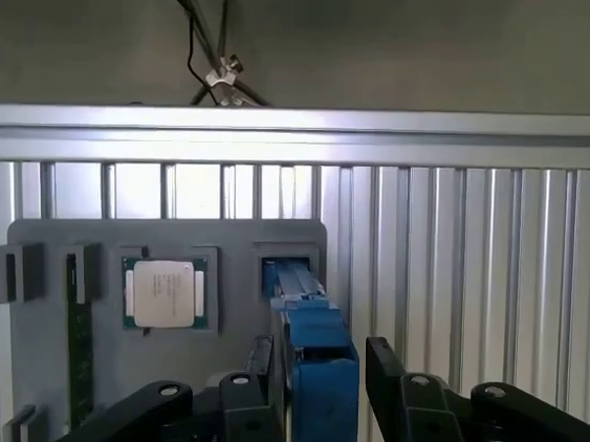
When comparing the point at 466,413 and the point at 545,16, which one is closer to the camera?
the point at 466,413

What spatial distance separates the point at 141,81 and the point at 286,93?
0.379 meters

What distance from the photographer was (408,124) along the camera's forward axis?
279 mm

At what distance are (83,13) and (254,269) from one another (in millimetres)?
1103

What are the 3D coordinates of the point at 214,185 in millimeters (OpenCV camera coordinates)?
(-54, -23, 273)

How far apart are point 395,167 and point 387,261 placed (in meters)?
0.065

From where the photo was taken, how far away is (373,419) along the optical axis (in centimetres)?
28.8

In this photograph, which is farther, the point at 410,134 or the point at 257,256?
the point at 410,134

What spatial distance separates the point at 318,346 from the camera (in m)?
0.121

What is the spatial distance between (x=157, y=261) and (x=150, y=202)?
43 millimetres

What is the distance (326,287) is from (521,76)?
1.129m

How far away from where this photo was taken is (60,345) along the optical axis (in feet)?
0.853

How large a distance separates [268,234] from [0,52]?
3.797 ft

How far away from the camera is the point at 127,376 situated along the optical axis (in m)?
0.267

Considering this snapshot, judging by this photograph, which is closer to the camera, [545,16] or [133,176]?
[133,176]

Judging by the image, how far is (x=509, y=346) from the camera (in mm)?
290

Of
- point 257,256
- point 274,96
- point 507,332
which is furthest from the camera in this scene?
point 274,96

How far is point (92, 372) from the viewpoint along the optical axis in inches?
10.42

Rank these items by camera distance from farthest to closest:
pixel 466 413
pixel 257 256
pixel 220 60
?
pixel 220 60 → pixel 257 256 → pixel 466 413

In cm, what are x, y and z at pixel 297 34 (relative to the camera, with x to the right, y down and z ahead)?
(0.5, -49.4, 108.4)

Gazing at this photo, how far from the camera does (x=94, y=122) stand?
0.265 metres

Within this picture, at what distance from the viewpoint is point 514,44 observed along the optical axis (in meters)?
1.127

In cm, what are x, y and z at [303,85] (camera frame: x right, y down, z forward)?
(2.1, -35.8, 108.7)
